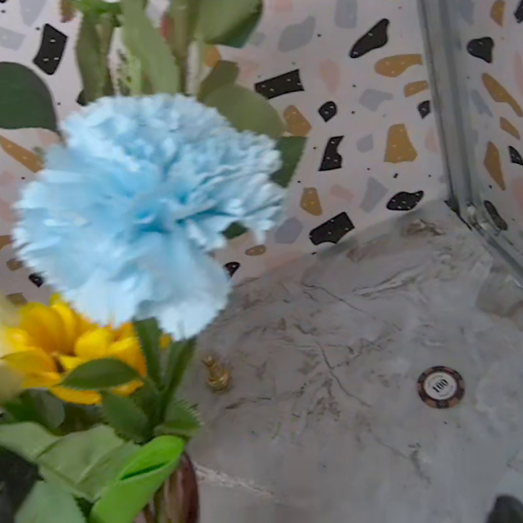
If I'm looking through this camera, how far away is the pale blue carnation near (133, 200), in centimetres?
13.9cm.
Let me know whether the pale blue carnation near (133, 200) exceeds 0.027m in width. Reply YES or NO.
YES
